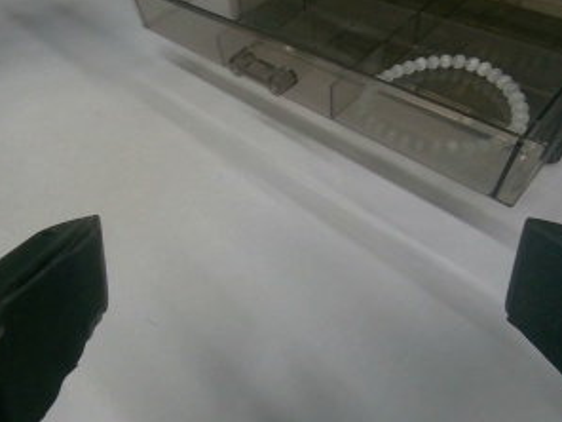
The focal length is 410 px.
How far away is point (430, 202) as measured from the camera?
0.19 metres

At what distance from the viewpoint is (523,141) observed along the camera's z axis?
0.13 m

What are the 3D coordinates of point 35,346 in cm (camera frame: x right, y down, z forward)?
(-3.8, 2.1, 6.2)

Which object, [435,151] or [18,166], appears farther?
[18,166]

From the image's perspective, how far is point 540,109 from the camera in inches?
7.34

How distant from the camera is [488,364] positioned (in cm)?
14.6

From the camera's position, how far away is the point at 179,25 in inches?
8.63

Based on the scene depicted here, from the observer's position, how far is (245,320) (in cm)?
16.2

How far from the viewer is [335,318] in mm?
160

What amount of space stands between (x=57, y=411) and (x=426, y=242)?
158 millimetres

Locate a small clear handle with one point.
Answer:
[264, 69]

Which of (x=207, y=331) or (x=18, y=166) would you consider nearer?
(x=207, y=331)

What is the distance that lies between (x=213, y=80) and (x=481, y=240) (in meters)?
0.18

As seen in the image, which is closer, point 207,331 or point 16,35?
point 207,331

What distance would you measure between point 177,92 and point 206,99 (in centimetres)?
2.2

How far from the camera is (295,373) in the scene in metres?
0.15

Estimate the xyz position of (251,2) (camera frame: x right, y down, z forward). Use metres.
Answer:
(-0.020, -0.142, 0.280)

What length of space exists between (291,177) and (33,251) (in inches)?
5.84

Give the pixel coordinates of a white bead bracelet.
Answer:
(469, 82)
